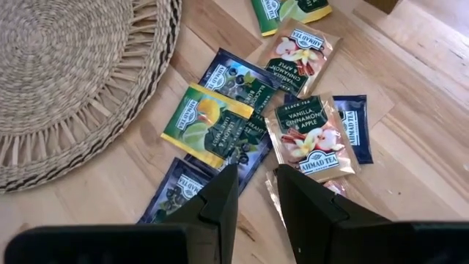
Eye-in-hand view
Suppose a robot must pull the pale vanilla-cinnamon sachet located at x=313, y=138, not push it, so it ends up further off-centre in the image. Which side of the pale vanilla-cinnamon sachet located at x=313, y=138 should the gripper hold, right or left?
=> right
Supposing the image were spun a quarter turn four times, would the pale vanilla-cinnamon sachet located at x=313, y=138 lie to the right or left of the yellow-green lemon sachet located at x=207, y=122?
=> right
